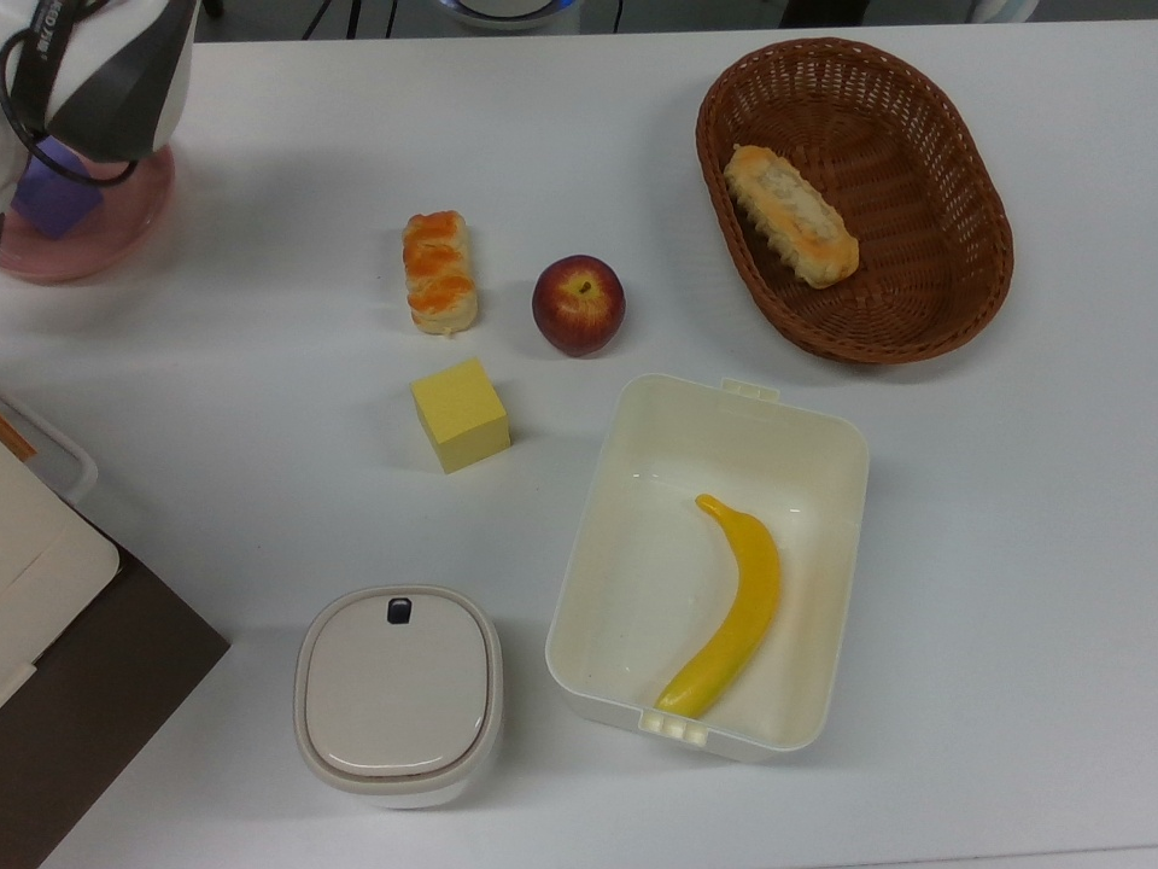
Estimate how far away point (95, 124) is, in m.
0.669
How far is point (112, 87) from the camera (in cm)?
65.9
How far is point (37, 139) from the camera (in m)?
0.865
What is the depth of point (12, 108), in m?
0.670
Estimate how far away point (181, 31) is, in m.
0.679
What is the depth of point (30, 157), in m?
0.822
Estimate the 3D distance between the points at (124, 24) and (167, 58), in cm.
3.0
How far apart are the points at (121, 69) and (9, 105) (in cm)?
7.8
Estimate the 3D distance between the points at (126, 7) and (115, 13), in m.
0.009
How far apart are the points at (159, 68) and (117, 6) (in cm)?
4.5
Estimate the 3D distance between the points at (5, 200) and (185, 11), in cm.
20.2
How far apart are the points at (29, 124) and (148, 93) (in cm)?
23.4
